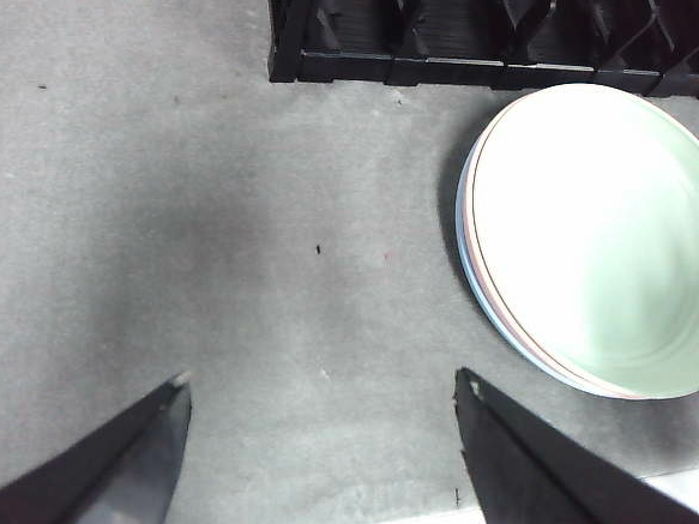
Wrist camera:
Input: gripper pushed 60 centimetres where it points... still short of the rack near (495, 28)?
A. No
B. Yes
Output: A.
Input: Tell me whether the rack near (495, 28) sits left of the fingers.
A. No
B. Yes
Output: A.
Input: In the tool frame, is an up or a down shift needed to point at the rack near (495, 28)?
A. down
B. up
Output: B.
